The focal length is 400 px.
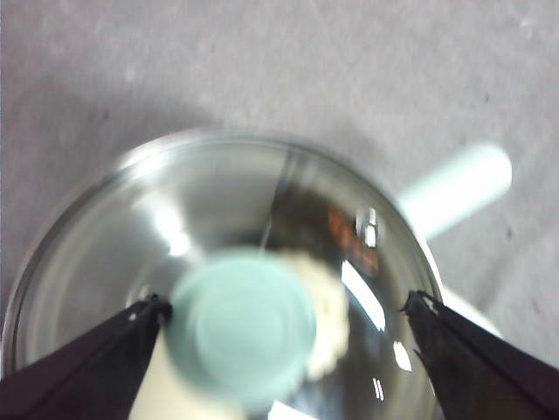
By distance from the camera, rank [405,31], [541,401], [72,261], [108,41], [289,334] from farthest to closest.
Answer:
[405,31] > [108,41] > [72,261] > [289,334] > [541,401]

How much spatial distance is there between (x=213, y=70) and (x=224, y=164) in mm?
199

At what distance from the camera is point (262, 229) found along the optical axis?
17.1cm

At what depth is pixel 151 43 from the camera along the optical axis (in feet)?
1.08

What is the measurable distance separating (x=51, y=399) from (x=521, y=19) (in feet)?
1.54

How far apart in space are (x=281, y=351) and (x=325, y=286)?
0.207ft

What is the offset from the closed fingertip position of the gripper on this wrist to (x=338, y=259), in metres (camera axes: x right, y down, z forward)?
(0.021, -0.009, 0.045)

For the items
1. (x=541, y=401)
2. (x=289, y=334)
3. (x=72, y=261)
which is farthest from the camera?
(x=72, y=261)

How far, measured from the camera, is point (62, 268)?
14.5 cm

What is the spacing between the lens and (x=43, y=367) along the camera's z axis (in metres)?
0.08

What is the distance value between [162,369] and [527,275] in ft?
0.99

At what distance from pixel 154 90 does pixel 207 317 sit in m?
0.26

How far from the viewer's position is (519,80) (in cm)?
36.7

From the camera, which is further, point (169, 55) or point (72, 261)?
point (169, 55)

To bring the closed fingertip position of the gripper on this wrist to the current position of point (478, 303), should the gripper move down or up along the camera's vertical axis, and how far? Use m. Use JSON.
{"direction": "down", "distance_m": 0.042}

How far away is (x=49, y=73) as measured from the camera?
311mm

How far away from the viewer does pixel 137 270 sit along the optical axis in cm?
16.3

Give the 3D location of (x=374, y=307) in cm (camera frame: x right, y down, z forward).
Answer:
(3.7, 4.1, 16.9)

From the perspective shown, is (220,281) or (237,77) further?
(237,77)

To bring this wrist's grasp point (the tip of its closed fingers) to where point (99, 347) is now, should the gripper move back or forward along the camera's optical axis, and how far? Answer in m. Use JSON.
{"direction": "back", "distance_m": 0.033}

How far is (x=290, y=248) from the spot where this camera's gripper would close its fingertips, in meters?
0.05

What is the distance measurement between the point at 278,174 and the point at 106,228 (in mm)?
70

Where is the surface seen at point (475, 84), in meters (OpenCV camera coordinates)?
(0.171, -0.114, 0.361)

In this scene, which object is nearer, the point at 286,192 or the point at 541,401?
the point at 541,401

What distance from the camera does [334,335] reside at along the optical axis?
0.17 meters

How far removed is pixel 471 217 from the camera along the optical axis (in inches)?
12.88

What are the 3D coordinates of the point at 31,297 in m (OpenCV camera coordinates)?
(-0.089, 0.031, 0.139)
